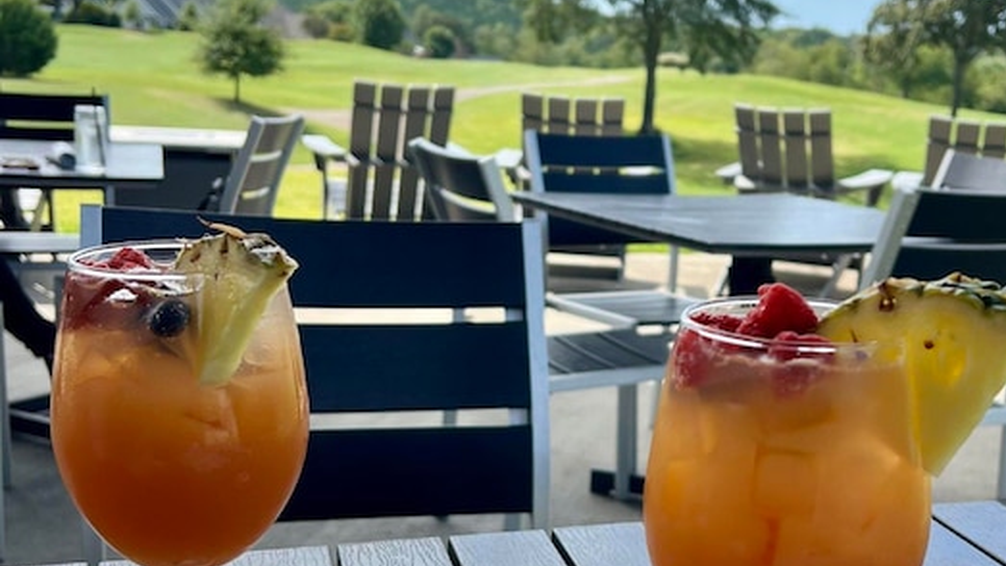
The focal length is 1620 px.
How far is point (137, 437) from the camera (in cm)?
49.7
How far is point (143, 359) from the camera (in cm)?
49.0
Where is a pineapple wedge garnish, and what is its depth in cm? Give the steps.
Position in the image: (945, 347)
Endpoints: (860, 293), (1005, 384)
Span in pixels = sqrt((1005 - 860)^2 + (384 - 293)^2) = 171 px
Actual span ≈ 4.8 cm
Distance from the camera = focal length * actual span / span in pixels = 1620 * 4.8 / 171 = 45.5 cm
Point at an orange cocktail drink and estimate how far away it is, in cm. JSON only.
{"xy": [185, 480], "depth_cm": 50.1}
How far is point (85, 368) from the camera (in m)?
0.500
